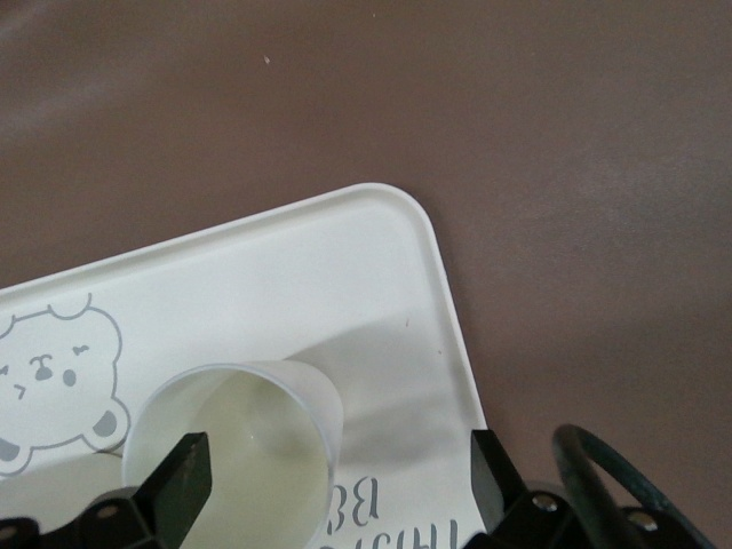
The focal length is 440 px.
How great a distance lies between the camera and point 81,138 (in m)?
0.26

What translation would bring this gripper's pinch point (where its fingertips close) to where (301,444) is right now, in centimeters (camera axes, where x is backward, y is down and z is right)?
(-6.8, 2.9, -2.5)

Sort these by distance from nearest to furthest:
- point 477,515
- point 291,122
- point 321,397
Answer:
point 321,397, point 477,515, point 291,122

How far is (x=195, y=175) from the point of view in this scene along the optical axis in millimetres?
252

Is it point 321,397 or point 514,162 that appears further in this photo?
point 514,162

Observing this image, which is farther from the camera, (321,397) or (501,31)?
(501,31)

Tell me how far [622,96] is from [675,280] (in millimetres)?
98

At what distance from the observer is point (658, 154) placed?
22.4 centimetres

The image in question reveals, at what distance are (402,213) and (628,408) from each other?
15.1 centimetres

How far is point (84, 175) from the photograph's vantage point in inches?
10.22

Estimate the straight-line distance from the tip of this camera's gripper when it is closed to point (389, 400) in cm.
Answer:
7.1

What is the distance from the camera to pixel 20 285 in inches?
9.94

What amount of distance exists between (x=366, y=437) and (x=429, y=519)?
0.05 meters

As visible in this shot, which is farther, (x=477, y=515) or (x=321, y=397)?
(x=477, y=515)

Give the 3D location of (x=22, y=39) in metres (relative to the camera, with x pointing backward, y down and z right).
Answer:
(-0.268, -0.144, -0.211)

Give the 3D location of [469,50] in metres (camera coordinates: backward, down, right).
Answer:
(-0.237, -0.122, 0.054)

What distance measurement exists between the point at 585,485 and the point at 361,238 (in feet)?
0.53

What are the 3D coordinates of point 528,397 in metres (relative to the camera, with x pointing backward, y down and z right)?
(-0.226, 0.062, 0.082)

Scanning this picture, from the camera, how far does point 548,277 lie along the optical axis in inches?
8.95

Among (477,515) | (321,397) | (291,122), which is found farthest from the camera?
(291,122)

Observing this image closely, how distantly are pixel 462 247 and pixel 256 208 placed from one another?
0.377 feet

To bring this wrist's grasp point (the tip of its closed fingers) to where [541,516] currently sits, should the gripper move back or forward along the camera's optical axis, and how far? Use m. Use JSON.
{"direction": "back", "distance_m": 0.065}

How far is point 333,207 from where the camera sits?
238mm

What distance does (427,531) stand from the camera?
0.739ft

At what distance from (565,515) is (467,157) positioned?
17.9 cm

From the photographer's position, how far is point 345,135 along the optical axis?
9.56 inches

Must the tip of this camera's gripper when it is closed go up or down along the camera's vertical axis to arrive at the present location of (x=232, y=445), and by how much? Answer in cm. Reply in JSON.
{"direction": "down", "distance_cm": 2.5}
